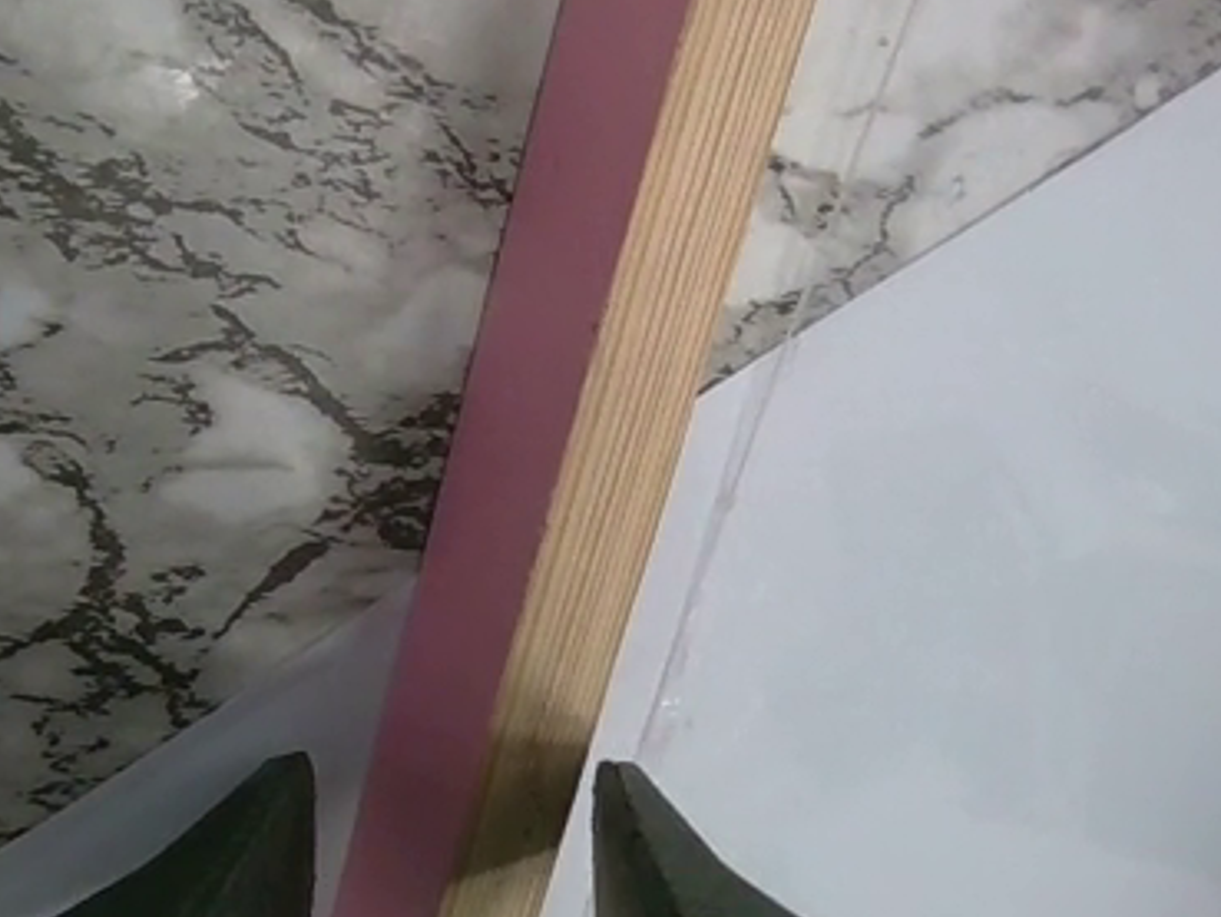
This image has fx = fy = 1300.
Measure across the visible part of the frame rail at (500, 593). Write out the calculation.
Actual size ≈ 2.3 cm
Edges: (422, 572), (623, 627)
Apparent size = √((623 − 422)² + (627 − 572)²) = 208 px
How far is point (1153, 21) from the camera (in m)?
0.181
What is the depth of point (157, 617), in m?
0.134
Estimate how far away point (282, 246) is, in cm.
12.6
